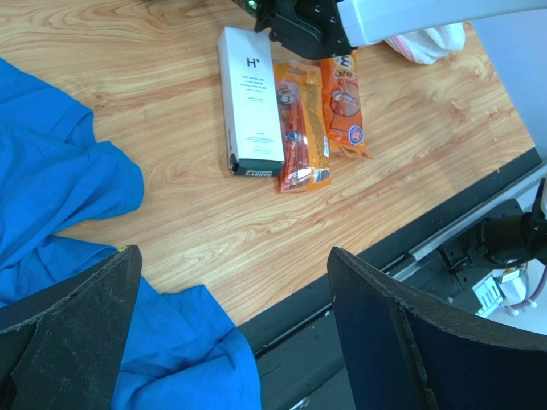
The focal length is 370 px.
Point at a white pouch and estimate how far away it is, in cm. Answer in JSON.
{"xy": [427, 44], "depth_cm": 54.3}
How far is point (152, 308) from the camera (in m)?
0.341
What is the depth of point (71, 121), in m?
0.358
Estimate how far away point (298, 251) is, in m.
0.431
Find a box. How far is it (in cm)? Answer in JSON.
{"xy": [244, 46], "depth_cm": 42.9}
